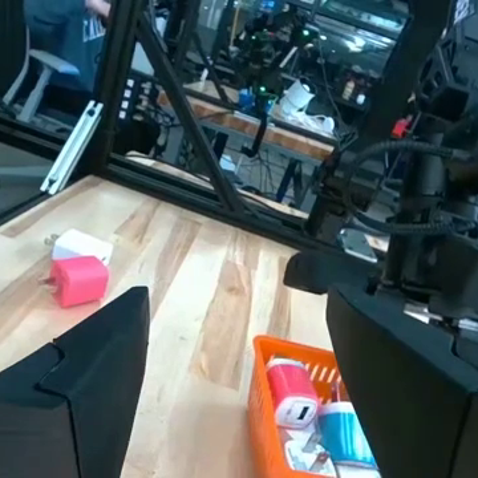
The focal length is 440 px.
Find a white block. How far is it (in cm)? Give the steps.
Pixel: (75, 244)
Opposite edges: (54, 243), (112, 249)
Span in pixels = √((112 - 54)² + (249 - 243)²) = 58 px
Physical span ≈ 5.6 cm
Depth = focal length · physical span / span in pixels = 440 · 5.6 / 58 = 42.5 cm
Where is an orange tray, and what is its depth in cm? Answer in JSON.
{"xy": [318, 359], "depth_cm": 32.4}
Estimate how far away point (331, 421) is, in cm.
27.6
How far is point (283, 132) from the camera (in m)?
1.58
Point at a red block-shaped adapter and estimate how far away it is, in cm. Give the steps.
Pixel: (79, 272)
Opposite edges: (55, 285), (108, 274)
Span in pixels = √((108 - 55)² + (285 - 274)²) = 54 px
Physical span ≈ 4.5 cm
Depth = focal length · physical span / span in pixels = 440 · 4.5 / 54 = 36.7 cm
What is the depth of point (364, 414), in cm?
8.7
